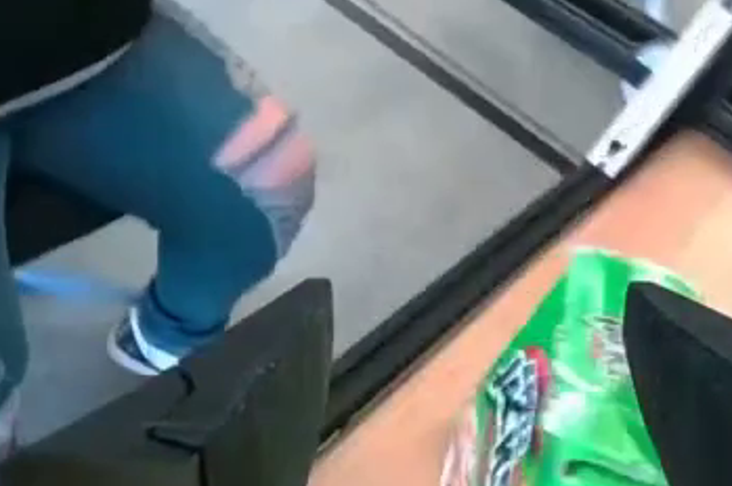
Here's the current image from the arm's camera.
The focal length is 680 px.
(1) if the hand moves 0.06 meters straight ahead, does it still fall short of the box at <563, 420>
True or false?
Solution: False
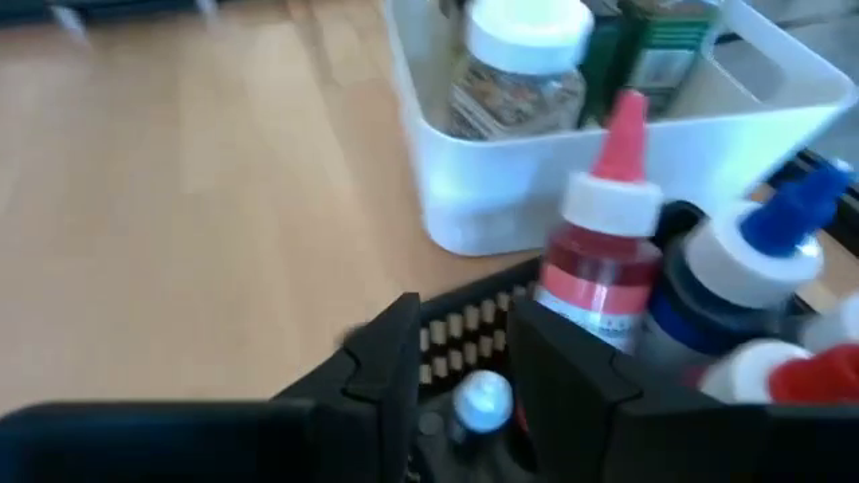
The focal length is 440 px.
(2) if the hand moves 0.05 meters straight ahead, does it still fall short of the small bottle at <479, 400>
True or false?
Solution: False
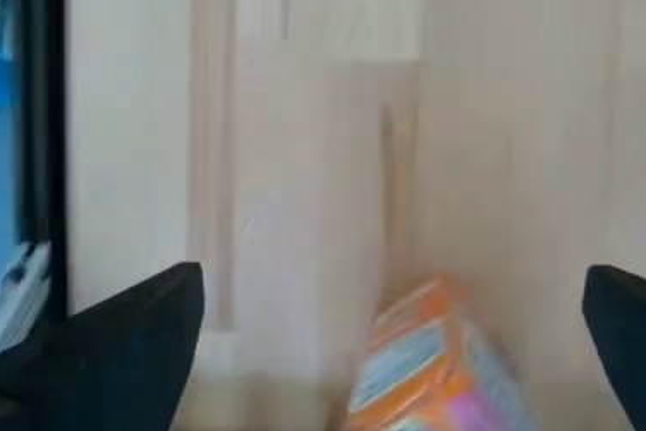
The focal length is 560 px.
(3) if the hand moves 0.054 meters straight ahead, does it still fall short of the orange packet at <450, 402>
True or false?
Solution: False
